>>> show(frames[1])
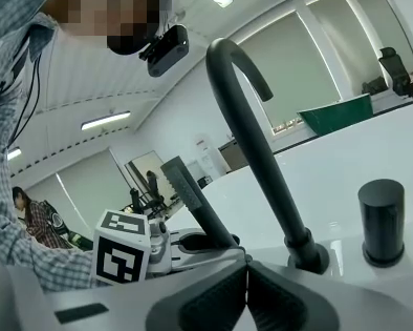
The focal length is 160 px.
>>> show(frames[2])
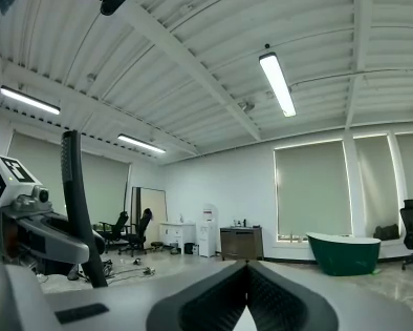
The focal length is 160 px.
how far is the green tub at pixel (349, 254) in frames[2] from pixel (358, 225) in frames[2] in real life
0.94 meters.
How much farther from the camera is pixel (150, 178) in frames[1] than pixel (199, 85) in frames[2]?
1.78 meters.
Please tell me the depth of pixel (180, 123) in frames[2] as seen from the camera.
3.55 meters.
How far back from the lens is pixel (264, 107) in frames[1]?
3.30 meters.
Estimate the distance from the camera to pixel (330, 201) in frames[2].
2.57 meters.
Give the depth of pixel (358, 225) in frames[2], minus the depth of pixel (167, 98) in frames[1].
-2.47 meters.
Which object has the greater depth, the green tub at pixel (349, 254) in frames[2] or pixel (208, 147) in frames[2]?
Pixel (208, 147) in frames[2].
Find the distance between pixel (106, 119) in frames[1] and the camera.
3.43 meters.
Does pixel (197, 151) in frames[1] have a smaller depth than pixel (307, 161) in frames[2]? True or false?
False.
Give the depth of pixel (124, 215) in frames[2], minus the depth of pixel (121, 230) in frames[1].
4.23 meters.
